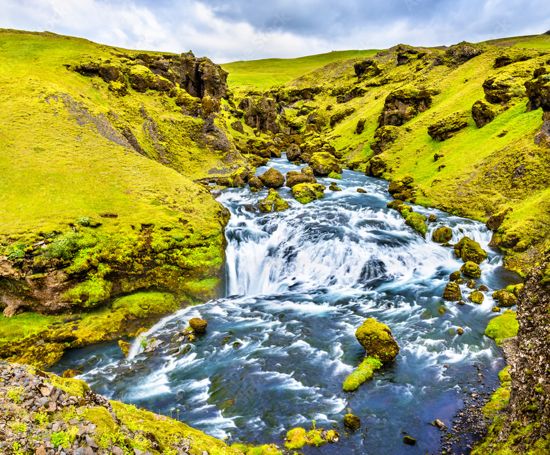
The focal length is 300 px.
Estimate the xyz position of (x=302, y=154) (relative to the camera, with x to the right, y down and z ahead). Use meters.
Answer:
(7.04, -17.99, 74.38)

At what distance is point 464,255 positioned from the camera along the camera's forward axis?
1187 inches

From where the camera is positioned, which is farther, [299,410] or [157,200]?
[157,200]

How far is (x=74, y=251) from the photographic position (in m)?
22.9

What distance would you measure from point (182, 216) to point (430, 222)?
29.8 metres

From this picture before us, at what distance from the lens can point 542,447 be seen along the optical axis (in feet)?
26.5

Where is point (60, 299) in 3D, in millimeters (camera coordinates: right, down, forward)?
(-14679, 4988, 21088)

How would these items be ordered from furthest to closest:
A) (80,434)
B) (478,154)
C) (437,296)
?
(478,154) → (437,296) → (80,434)

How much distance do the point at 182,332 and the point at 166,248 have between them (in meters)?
8.17

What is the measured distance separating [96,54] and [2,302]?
5905 cm

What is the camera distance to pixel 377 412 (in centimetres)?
1451

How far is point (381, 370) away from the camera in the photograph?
17391mm

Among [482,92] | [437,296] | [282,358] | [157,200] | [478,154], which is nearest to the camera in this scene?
[282,358]

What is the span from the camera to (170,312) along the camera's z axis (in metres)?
23.9

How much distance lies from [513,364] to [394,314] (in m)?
12.1

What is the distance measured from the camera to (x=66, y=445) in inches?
237

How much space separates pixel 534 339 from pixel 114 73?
226ft

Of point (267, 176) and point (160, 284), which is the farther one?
point (267, 176)

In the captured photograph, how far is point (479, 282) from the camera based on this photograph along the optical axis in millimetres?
25960

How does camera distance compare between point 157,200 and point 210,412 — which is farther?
point 157,200

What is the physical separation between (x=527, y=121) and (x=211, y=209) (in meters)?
50.9

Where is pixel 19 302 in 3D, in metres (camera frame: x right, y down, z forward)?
(-16.82, 5.03, 20.45)

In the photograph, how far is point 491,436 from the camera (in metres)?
11.5
